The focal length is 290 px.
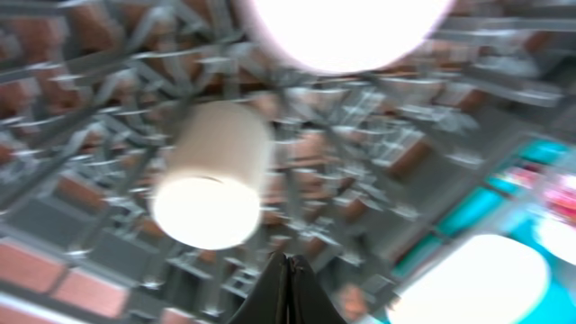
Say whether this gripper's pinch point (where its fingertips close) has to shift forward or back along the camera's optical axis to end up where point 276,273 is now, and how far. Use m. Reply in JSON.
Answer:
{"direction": "back", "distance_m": 0.018}

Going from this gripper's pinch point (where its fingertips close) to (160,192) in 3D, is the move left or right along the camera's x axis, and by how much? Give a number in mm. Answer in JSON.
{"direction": "left", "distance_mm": 65}

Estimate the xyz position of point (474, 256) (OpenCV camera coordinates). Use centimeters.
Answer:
(22.1, 11.0, 34.4)

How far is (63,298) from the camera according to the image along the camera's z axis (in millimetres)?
215

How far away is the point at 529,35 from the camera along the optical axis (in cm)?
23.6

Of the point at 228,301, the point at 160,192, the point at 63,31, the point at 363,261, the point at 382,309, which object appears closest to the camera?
the point at 160,192

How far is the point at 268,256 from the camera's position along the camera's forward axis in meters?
0.311

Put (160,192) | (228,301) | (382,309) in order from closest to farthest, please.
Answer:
(160,192)
(382,309)
(228,301)

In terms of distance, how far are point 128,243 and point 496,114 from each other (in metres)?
0.350

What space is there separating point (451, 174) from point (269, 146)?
15.6 cm

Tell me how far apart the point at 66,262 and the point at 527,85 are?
0.352 meters

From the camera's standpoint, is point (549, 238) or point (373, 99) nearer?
point (373, 99)

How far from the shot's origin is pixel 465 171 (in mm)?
237

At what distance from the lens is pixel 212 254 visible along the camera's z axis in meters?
0.320

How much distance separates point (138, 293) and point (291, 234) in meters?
0.147

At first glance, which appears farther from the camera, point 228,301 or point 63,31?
point 228,301

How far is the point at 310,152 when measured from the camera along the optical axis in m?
0.266

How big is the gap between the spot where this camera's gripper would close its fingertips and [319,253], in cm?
23.6

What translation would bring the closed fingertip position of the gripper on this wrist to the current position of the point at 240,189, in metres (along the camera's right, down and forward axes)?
(-0.024, -0.020, 0.057)

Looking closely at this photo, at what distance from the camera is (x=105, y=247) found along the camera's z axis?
0.854ft

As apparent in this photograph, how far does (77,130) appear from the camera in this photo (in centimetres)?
20.0

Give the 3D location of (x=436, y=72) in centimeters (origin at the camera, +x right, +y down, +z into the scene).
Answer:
(12.2, -7.5, 24.0)

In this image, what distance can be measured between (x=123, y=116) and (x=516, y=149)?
30.2 centimetres

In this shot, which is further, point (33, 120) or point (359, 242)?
point (359, 242)

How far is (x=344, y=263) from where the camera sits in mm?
296

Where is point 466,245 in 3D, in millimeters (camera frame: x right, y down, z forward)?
(128, 59, 209)

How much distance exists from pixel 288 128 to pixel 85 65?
0.143 meters
